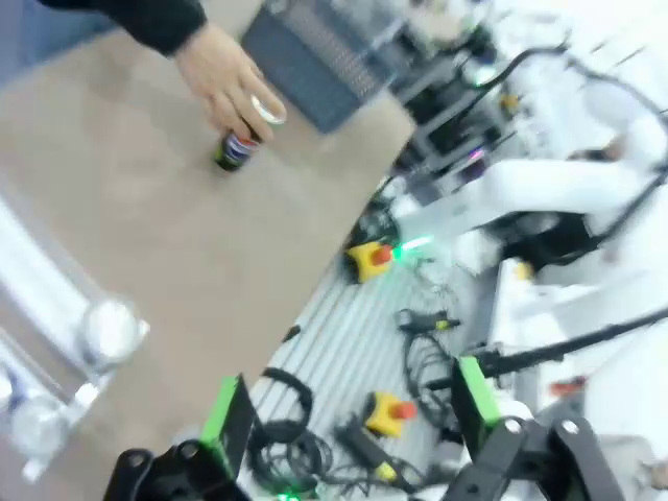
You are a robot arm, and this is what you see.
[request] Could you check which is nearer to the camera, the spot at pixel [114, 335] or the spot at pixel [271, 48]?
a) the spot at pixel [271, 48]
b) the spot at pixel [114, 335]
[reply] b
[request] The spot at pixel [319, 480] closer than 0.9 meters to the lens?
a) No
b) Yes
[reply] b
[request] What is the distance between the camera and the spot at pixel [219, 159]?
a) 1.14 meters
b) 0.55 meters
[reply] b
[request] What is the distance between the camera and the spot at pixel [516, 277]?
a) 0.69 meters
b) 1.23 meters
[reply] b
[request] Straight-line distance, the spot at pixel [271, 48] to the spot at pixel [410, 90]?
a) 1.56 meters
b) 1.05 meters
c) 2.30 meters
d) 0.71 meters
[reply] c
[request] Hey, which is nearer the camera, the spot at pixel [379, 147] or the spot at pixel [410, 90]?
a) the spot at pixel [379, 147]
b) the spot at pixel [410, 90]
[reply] a
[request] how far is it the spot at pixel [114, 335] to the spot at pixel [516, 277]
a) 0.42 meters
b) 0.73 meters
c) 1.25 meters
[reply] c
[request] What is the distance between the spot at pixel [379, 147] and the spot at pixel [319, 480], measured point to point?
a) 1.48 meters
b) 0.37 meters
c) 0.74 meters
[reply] c
